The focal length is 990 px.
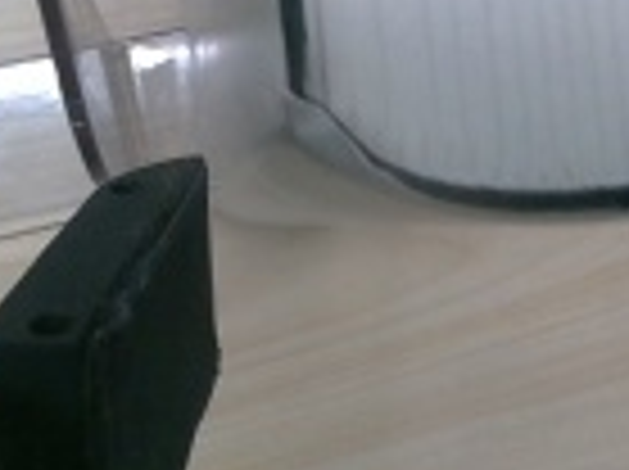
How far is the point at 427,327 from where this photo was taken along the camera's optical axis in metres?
0.287

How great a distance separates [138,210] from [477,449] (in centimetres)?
21.6

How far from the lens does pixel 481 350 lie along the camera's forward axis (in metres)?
0.289

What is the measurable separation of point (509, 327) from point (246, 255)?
80 millimetres

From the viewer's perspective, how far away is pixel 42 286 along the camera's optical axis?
3.16 inches

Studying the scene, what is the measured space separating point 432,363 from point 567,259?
0.168ft

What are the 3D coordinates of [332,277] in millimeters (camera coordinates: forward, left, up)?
(283, -6, -12)

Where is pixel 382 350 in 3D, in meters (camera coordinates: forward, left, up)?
(0.285, -0.020, -0.033)

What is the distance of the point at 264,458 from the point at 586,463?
96 millimetres

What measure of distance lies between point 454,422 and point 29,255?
0.129 m

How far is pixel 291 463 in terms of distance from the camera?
0.931ft

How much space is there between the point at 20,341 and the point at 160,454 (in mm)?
20

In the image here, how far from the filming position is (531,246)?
289 mm

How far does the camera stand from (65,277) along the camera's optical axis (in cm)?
8.2

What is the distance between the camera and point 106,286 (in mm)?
80

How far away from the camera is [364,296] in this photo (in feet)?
0.932

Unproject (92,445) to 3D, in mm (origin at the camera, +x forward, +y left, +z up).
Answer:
(74, 16, -15)

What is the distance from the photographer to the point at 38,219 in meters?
0.273
